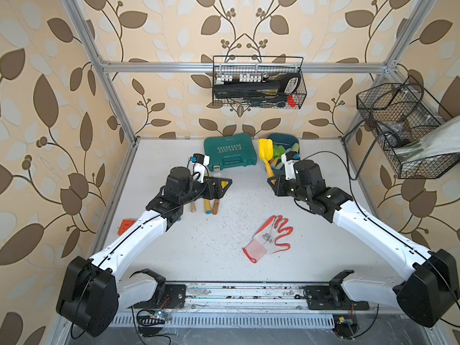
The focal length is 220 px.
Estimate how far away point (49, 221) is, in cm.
70.2
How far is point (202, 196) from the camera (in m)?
0.706
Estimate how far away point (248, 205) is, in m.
0.979
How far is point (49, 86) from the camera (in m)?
0.698
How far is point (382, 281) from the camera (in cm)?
53.2
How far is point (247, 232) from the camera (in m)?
0.903
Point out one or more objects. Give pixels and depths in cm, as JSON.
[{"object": "red white work glove", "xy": [263, 243], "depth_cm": 86.1}]
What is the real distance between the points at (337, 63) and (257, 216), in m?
0.718
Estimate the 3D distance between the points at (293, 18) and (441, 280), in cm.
84.3
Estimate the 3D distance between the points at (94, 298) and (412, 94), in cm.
107.9
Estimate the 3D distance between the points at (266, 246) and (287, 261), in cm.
9.0
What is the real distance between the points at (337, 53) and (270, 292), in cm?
93.9
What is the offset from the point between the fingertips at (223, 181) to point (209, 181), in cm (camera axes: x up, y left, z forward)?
1.0, 3.9, -9.9
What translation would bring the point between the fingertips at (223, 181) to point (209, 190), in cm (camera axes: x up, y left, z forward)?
-2.0, 3.9, -10.1
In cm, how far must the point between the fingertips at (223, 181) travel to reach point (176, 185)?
22.6
